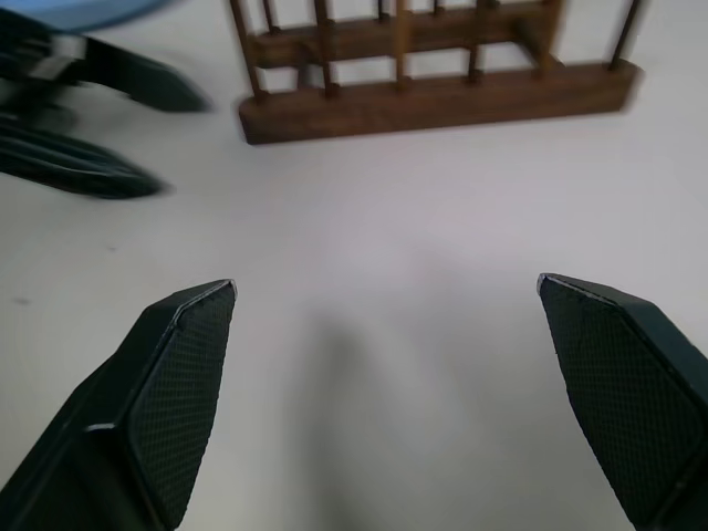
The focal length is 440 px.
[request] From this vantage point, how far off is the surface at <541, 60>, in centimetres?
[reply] About 22.2 centimetres from the camera.
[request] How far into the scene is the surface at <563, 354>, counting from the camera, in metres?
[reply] I'd estimate 0.090 metres.
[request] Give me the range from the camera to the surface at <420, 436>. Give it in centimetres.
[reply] That's 13.2 centimetres.
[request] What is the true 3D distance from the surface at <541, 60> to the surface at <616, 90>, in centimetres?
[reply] Roughly 4.4 centimetres.
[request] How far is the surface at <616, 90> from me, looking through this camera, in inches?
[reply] It's about 8.9 inches away.
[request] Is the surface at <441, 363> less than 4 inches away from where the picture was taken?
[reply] no
